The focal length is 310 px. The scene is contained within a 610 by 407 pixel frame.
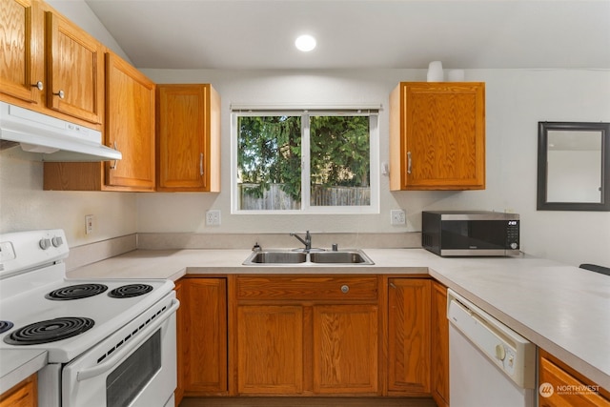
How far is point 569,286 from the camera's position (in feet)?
4.54

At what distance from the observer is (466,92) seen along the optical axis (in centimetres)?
210

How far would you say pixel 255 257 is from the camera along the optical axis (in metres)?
2.25

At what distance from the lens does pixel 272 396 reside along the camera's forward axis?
1902 mm

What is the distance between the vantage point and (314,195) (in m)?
2.54

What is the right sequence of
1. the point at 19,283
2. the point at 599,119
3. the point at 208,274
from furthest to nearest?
1. the point at 599,119
2. the point at 208,274
3. the point at 19,283

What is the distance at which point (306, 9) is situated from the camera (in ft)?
6.48

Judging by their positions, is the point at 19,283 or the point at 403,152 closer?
the point at 19,283

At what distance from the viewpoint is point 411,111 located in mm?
2104

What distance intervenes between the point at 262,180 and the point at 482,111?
165 centimetres

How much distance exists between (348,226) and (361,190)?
0.32 m

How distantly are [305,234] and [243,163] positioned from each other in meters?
0.76

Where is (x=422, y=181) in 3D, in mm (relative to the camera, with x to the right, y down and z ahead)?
(798, -149, 2117)

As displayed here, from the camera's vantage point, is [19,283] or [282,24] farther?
[282,24]

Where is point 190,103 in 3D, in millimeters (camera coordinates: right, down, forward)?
(-778, -678, 2117)

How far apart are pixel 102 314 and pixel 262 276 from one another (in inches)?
33.4

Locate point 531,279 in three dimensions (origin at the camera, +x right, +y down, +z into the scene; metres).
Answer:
(1.09, 0.37, 1.51)

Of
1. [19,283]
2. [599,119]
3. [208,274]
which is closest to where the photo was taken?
[19,283]

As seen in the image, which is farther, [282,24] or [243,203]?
[243,203]

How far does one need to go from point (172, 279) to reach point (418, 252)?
1625 millimetres

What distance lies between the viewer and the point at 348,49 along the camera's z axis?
7.35 ft

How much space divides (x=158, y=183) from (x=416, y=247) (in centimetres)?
194

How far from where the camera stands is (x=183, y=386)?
1.81 metres
